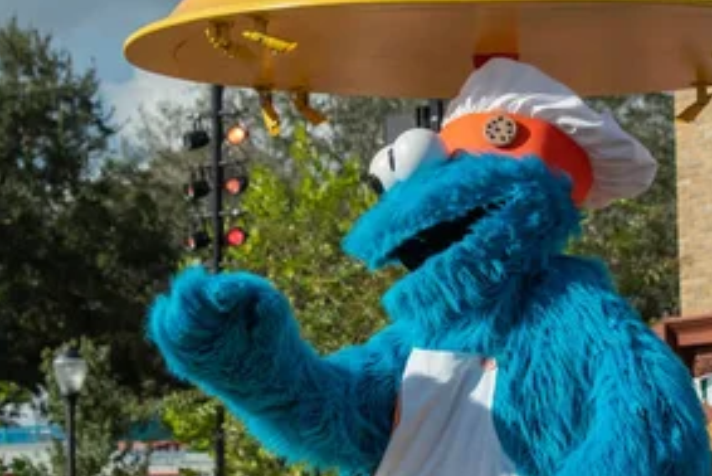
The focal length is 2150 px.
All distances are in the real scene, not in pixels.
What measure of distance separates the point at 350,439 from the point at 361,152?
3695cm

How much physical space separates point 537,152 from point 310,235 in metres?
22.7

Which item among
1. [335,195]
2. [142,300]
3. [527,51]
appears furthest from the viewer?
[142,300]

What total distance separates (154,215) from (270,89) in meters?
37.9

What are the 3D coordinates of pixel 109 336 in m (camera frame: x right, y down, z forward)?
(-4.74, 1.89, 41.52)

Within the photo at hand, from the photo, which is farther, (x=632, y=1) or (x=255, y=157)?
(x=255, y=157)

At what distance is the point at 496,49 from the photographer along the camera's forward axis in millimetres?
5093

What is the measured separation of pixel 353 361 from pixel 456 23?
86cm

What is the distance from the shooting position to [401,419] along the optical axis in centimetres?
432

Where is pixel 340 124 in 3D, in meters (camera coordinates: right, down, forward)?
(-0.30, -2.25, 42.92)

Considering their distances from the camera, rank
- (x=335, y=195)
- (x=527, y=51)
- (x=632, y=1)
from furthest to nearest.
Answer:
(x=335, y=195), (x=527, y=51), (x=632, y=1)

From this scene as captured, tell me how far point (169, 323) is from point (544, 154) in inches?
33.8

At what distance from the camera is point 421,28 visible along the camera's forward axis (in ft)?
16.3

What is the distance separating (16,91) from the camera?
42.3 meters

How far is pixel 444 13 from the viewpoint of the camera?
15.8 feet

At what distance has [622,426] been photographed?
3.87 m

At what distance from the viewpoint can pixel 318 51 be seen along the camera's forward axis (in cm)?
521

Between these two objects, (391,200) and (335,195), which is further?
(335,195)

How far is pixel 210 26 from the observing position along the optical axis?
4.60 meters

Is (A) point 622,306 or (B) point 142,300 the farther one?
(B) point 142,300

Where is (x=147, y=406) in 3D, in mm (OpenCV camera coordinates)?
(-3582, 2892, 37028)

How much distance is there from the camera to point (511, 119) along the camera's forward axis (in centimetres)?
446

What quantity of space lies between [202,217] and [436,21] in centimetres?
1924
